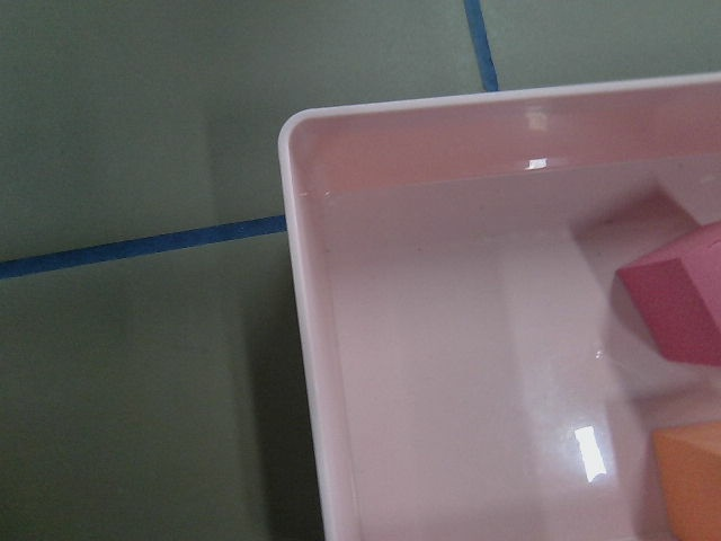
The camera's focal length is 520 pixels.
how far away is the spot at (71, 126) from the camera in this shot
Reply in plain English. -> The camera sees the spot at (71, 126) at a depth of 32.0 cm.
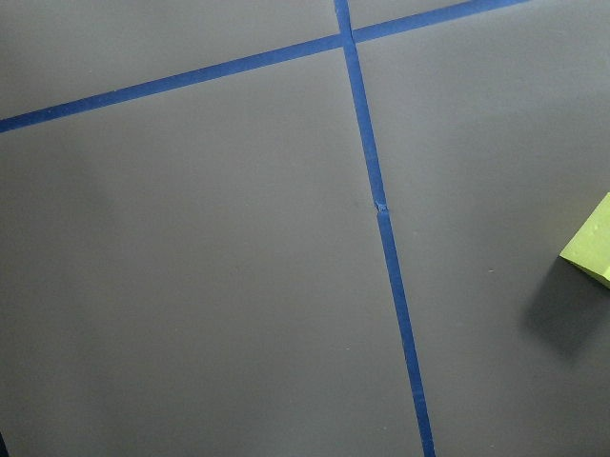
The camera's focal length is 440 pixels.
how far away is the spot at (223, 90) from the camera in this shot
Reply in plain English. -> The camera sees the spot at (223, 90) at a depth of 34.8 cm.
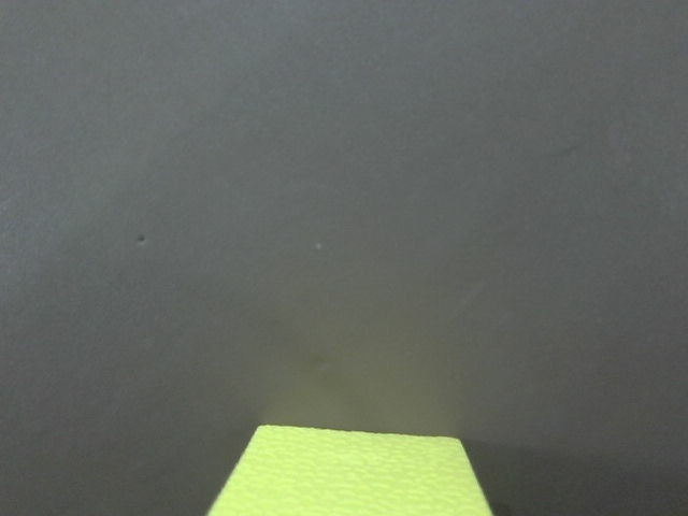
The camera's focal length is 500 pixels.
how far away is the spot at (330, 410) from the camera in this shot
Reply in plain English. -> The camera sees the spot at (330, 410) at a depth of 15.0 cm.
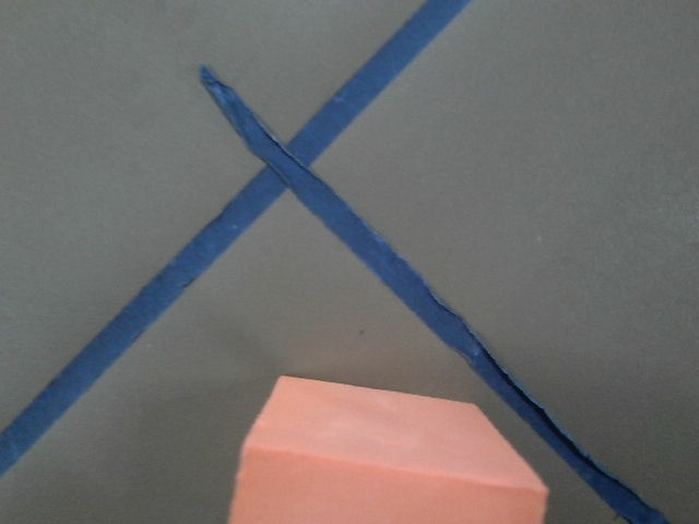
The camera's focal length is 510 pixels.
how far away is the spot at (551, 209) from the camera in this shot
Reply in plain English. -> The camera sees the spot at (551, 209) at a depth of 15.8 cm.
